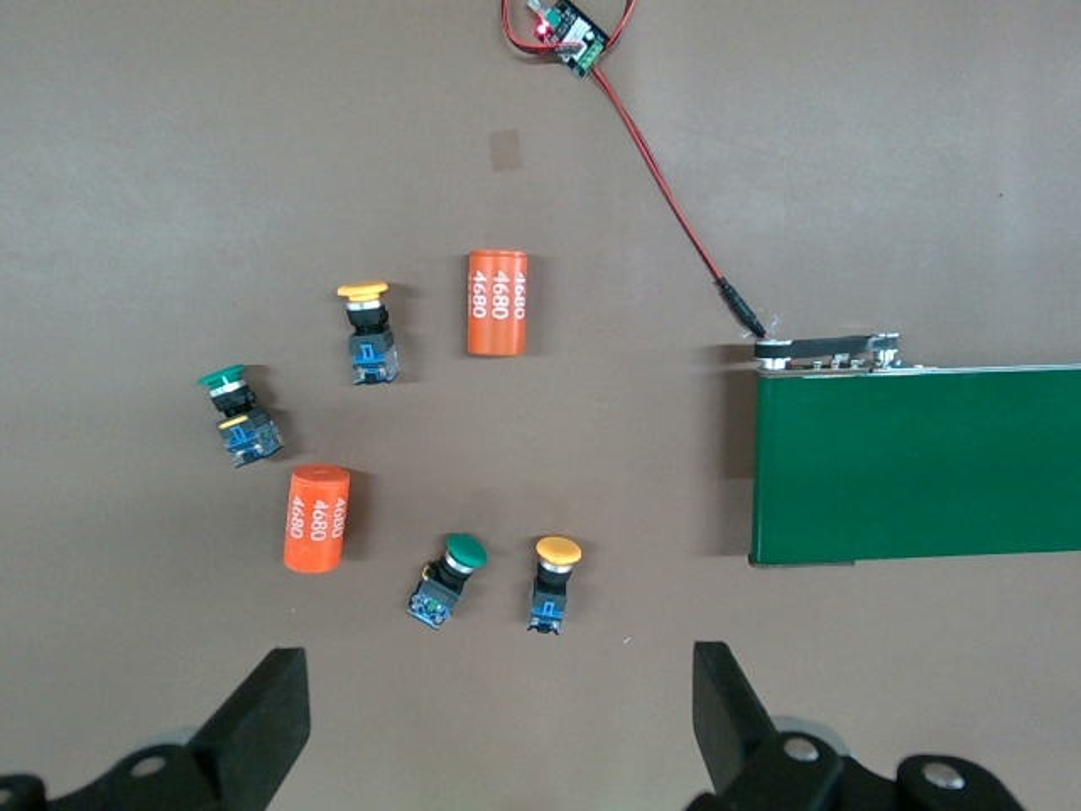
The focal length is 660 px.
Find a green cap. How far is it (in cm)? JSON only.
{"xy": [463, 548], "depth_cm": 55.3}
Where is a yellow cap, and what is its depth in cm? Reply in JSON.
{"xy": [558, 549], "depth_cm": 55.0}
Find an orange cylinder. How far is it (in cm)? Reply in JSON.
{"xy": [497, 271], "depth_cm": 49.0}
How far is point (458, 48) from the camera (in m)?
0.496
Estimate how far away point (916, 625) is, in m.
0.605
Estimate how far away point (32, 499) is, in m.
0.558
